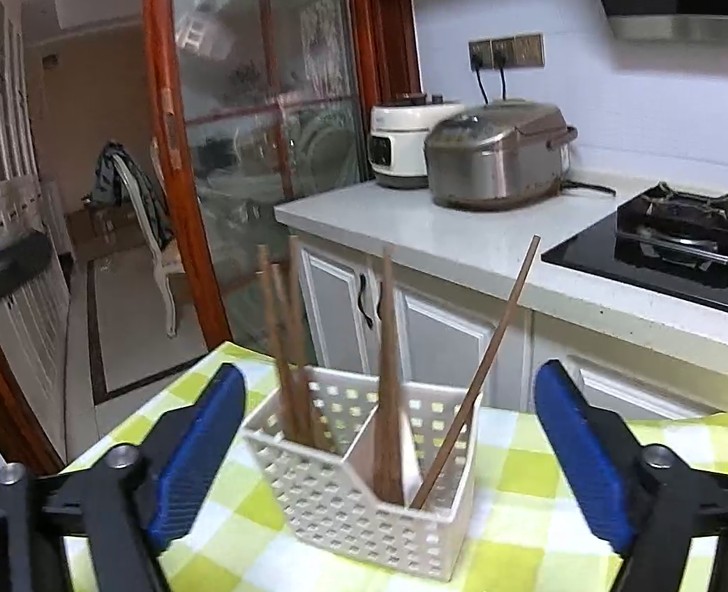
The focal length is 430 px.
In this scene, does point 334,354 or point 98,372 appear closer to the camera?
point 334,354

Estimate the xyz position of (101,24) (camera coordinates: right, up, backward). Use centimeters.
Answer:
(-289.8, 279.4, -330.0)

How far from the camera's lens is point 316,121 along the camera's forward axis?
1327 mm

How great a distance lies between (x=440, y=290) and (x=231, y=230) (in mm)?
765

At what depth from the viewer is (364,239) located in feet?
2.738

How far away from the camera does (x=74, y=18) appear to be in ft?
9.468

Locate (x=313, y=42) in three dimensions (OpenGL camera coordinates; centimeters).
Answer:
(-17.7, 81.4, -121.7)

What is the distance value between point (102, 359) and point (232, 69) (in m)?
1.832

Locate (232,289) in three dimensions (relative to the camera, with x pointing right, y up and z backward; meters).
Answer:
(-0.413, 0.016, -1.310)

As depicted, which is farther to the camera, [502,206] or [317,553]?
[502,206]

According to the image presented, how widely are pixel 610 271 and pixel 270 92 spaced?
1091 millimetres

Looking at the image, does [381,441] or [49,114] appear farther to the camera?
[49,114]

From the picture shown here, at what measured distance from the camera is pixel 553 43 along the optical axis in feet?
2.930

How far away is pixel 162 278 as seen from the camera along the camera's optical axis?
2.180 meters

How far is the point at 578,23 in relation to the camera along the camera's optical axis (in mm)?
808

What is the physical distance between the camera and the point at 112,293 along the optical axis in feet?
10.161

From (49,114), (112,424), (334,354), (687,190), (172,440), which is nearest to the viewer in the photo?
(172,440)

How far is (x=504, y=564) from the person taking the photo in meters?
0.290

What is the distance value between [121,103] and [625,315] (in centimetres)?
560.2

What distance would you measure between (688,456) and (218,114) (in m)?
1.288

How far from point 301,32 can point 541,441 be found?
1316mm

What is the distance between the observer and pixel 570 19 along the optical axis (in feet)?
2.688

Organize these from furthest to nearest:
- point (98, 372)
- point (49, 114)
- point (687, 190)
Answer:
point (49, 114) > point (98, 372) > point (687, 190)
